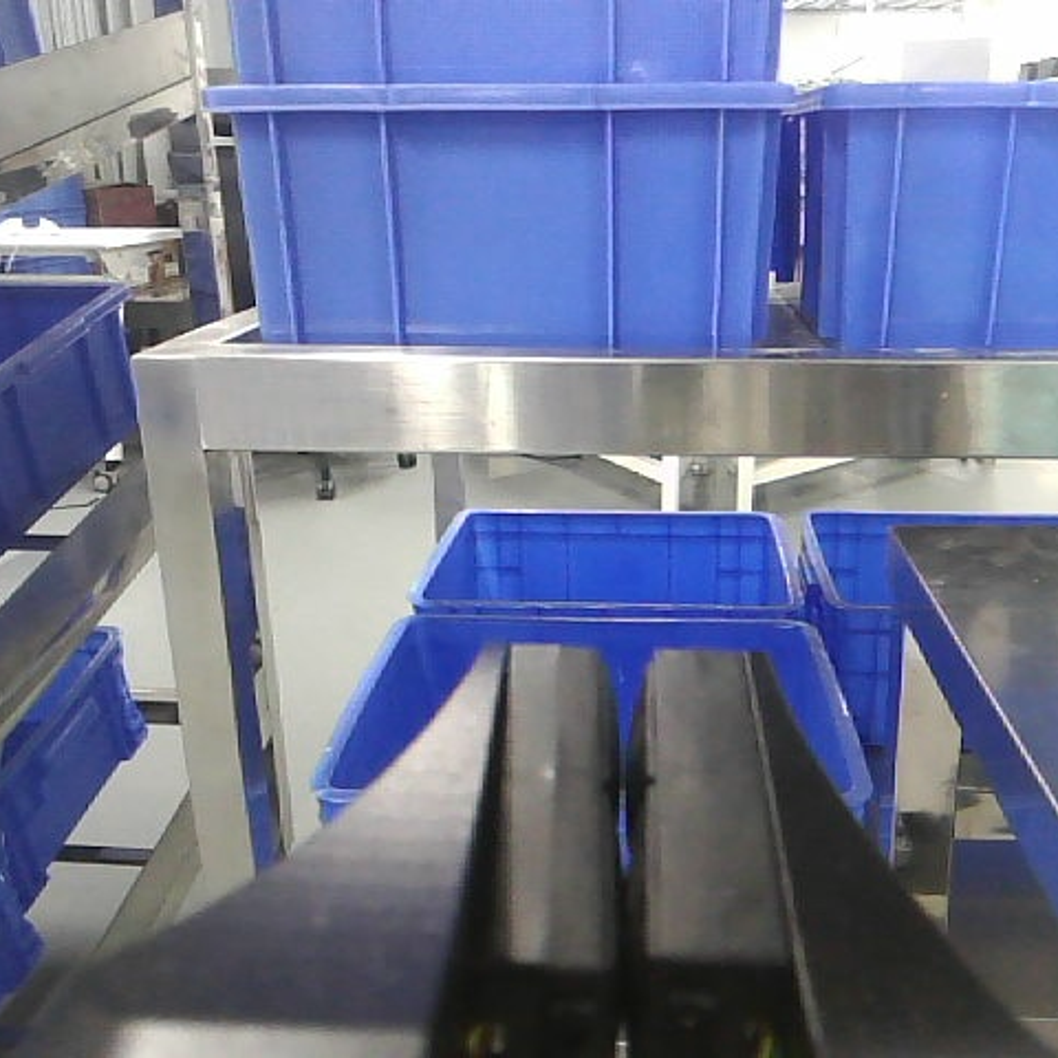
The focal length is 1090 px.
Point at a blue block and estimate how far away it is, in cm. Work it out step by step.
Pixel: (450, 214)
Edges: (247, 218), (770, 218)
Apparent size = 770 − 247 = 523 px
True size ≈ 32.5 cm
Depth = focal length × true size ÷ apparent size = 1090 × 32.5 ÷ 523 = 67.7 cm
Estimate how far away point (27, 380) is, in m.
1.102
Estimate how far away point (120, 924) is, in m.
1.196
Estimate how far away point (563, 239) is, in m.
0.671
